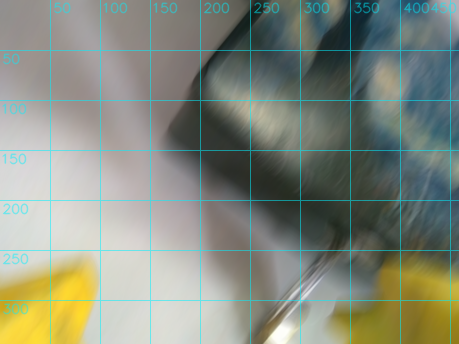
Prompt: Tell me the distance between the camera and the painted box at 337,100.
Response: Measured from the camera, the painted box at 337,100 is 14.7 centimetres away.

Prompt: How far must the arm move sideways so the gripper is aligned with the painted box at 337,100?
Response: For the fingers to line up with the painted box at 337,100, the hand should shift 5.4 centimetres to the right.

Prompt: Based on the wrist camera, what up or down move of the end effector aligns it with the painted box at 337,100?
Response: In the wrist view, the vertical jog that puts the tool tip in line with the painted box at 337,100 is 4.2 centimetres up.

